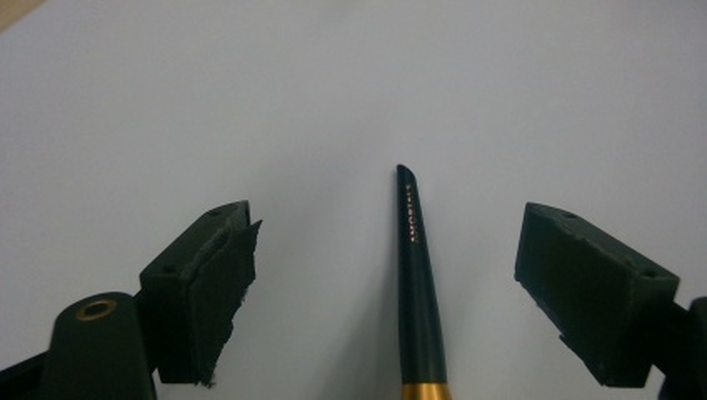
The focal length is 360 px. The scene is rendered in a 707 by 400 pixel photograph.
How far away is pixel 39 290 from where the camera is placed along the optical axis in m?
0.17

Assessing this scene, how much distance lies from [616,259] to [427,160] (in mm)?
127

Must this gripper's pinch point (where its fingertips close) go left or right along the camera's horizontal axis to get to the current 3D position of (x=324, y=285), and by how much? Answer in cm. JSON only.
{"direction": "left", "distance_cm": 2.3}

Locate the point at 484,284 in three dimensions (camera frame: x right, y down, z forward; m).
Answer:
(0.058, 0.037, 0.161)

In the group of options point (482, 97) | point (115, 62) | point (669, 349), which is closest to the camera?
point (669, 349)

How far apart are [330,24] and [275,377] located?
21.3 centimetres

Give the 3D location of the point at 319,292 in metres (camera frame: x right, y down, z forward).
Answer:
(-0.015, 0.041, 0.162)

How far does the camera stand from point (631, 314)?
6.5 cm

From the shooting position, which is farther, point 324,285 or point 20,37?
point 20,37

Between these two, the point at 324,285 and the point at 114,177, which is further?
the point at 114,177

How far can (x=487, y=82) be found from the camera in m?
0.21

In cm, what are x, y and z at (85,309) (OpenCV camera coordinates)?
(-4.7, 1.9, 6.3)

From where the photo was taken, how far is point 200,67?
22.9 centimetres

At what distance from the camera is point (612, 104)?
202 millimetres

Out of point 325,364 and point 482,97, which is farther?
point 482,97

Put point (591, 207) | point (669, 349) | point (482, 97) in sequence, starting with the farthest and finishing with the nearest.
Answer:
point (482, 97) > point (591, 207) > point (669, 349)

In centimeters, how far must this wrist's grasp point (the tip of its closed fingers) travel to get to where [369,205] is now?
6.7

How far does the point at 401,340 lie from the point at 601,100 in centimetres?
17.7

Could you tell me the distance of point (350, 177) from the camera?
0.617ft

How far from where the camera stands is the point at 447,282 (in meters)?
0.16

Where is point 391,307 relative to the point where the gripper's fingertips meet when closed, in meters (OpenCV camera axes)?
(0.007, 0.039, 0.045)

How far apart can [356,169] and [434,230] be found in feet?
0.17

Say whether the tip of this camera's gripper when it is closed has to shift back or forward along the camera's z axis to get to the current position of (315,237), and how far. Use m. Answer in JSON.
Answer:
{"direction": "forward", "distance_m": 0.061}

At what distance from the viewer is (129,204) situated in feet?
0.61

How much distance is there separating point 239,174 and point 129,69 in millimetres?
117

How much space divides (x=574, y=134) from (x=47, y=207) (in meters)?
0.28

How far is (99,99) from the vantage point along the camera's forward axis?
221 millimetres
